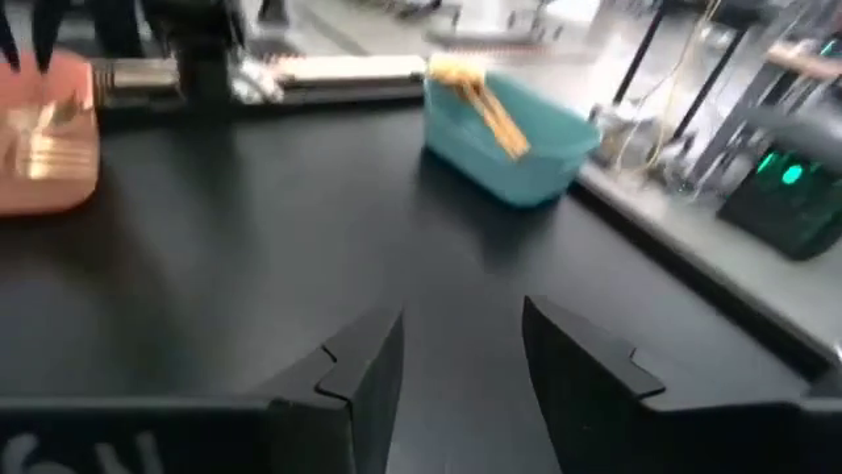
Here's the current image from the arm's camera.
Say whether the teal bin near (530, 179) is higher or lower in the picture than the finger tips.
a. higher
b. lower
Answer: a
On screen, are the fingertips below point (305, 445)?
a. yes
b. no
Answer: b
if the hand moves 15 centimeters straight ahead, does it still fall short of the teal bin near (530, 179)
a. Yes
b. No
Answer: a
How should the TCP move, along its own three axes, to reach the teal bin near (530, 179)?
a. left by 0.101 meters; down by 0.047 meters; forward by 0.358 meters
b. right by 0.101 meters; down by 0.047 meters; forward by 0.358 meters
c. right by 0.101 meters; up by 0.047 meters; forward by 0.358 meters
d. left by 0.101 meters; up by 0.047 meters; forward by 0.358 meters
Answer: b
